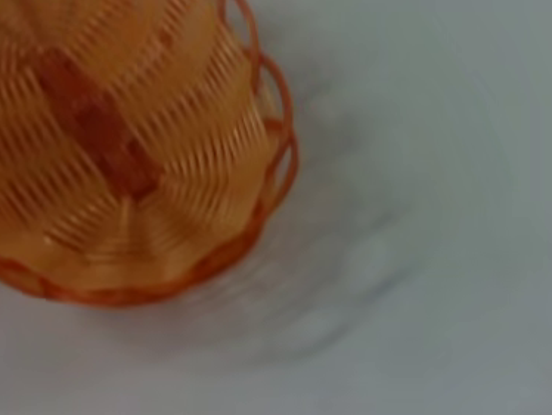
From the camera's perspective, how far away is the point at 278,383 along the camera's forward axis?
0.933ft

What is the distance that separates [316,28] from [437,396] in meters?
0.150

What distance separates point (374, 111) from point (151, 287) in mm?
113

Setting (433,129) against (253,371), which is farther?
(433,129)

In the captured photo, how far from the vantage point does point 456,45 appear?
1.114ft

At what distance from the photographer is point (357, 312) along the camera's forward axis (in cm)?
29.3

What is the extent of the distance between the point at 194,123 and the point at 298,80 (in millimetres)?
48

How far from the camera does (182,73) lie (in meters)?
0.319

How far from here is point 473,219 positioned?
12.03 inches

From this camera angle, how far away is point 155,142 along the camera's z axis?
31.7cm

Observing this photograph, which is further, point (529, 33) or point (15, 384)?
point (529, 33)

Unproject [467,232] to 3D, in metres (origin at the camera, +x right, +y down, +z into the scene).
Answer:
(0.066, 0.009, 0.303)

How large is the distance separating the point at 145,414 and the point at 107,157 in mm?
90

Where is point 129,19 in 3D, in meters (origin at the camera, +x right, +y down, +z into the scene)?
(-0.053, -0.068, 0.331)

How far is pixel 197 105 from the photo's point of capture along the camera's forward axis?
31.5cm

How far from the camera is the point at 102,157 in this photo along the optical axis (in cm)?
31.7

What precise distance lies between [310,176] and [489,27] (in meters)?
0.095

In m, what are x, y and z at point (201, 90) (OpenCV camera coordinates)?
(-0.026, -0.041, 0.315)

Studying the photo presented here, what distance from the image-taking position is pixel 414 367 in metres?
0.283

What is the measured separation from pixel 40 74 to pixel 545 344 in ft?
0.656
